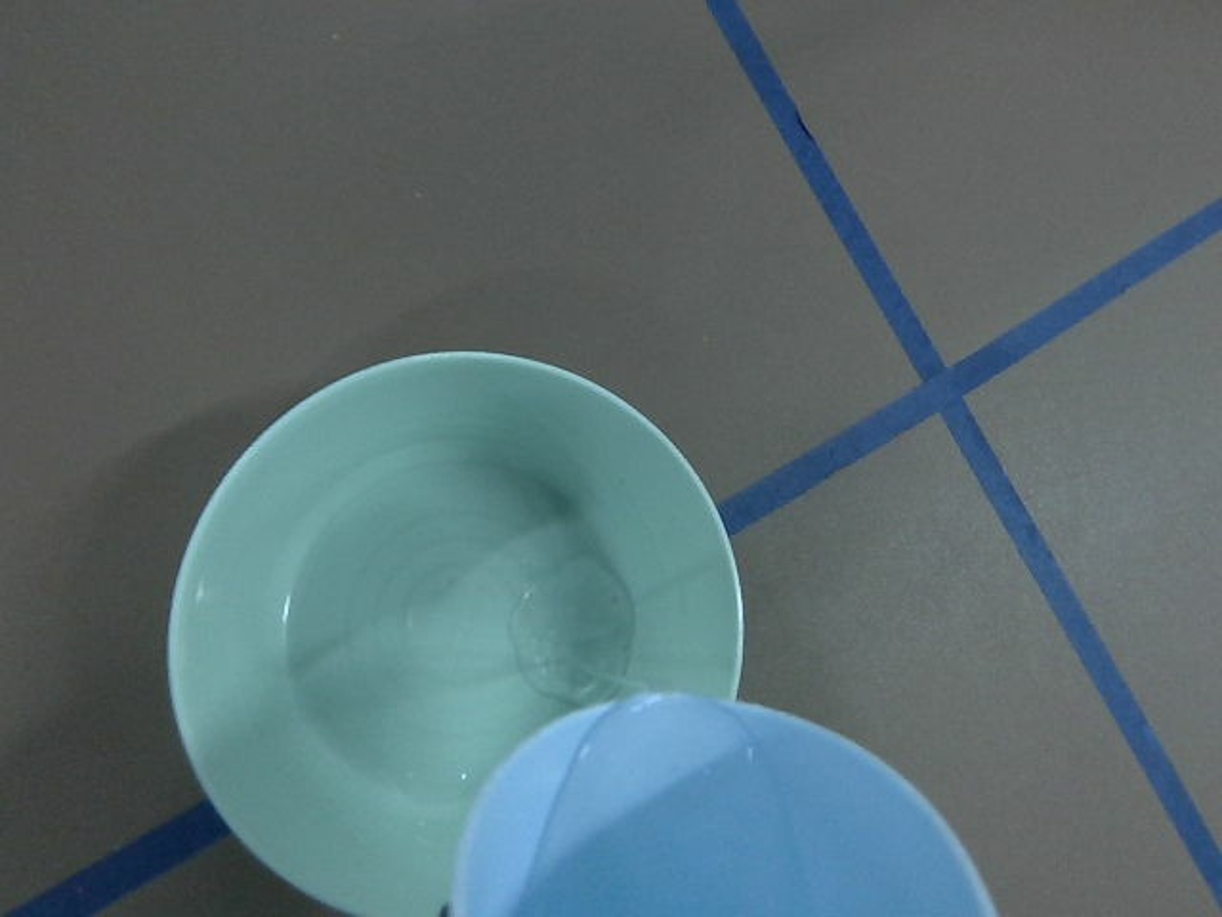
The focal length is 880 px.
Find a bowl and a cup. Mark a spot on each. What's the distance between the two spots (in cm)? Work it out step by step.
Bowl: pixel (344, 554), depth ≈ 22.1 cm
Cup: pixel (709, 812), depth ≈ 17.5 cm
Offset in the image plane ≈ 9.8 cm
Depth offset = 22.1 − 17.5 = 4.6 cm
Total distance = √(offset in the image plane² + depth offset²) = √(9.8² + 4.6²) = 10.8 cm
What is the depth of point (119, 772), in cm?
20.5
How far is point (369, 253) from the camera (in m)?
0.239
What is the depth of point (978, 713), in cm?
26.0
